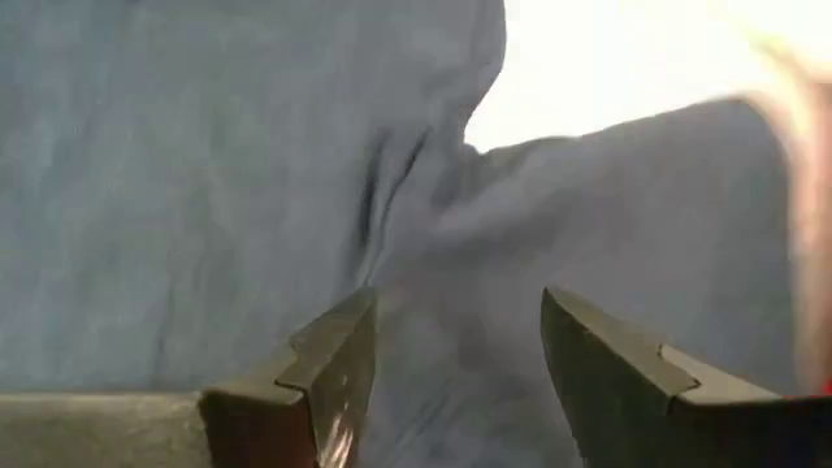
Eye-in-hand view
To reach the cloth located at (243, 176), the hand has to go left.
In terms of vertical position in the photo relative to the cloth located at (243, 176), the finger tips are further down.
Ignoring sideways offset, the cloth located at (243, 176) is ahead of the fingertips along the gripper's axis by 2.1 in.
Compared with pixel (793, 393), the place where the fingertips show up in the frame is higher.
